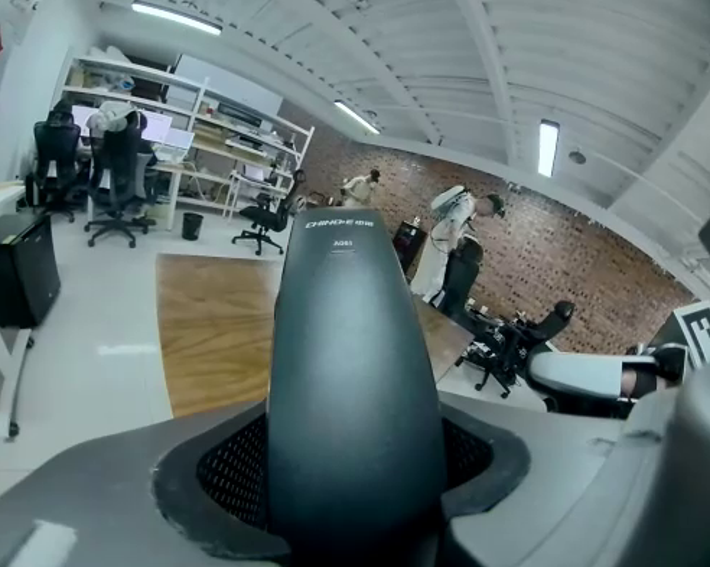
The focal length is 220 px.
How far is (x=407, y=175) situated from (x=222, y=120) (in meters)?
3.187

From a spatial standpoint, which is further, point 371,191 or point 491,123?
point 371,191

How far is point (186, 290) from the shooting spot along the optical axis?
1.154 feet

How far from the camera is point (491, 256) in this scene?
9.872ft

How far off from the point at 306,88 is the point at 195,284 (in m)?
4.316

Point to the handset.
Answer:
[354, 352]

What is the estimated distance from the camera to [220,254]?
6.136 feet

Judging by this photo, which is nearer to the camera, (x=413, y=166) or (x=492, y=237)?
(x=492, y=237)

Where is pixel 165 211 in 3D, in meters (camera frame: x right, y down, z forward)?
(-2.062, -0.787, 1.801)

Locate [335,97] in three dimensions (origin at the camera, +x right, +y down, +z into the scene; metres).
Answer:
(-0.284, -3.329, 3.138)

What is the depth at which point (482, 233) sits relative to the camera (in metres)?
3.072

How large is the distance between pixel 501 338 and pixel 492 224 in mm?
2009

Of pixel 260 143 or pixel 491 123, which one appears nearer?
pixel 491 123

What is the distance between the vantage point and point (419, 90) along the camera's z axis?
88.41 inches

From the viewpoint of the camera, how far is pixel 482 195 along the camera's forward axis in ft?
9.935

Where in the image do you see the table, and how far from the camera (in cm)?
(209, 323), 31.5 cm

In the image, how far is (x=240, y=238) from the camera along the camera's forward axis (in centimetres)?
231.5

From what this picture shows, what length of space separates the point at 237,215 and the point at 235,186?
0.673m

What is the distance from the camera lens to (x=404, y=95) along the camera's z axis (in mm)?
2382
